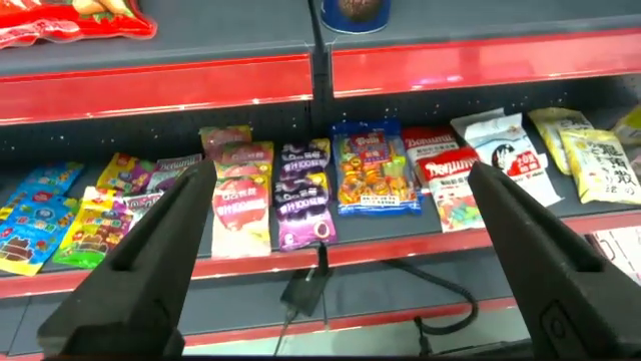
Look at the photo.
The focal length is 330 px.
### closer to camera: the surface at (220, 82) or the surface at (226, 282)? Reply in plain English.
The surface at (220, 82), by the look of it.

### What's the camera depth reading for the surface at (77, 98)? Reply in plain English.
Estimated at 29 centimetres.

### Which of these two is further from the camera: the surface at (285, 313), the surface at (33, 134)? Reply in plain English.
That's the surface at (285, 313).

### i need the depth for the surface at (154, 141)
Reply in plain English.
Looks like 74 centimetres.

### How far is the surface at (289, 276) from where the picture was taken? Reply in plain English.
The camera is 96 centimetres from the surface at (289, 276).

